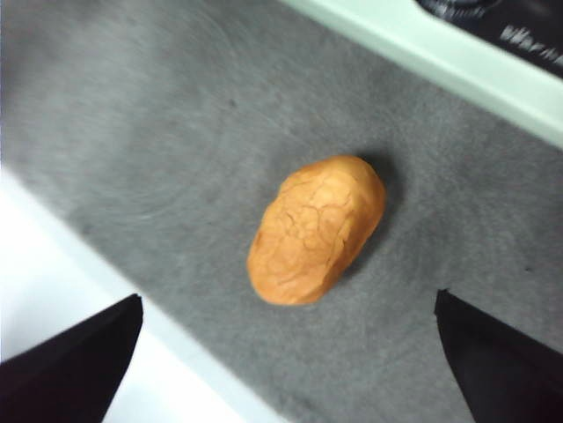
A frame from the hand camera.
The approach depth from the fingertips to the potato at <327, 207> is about 0.080m.
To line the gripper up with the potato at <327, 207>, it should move 0.019m to the right and 0.002m up.
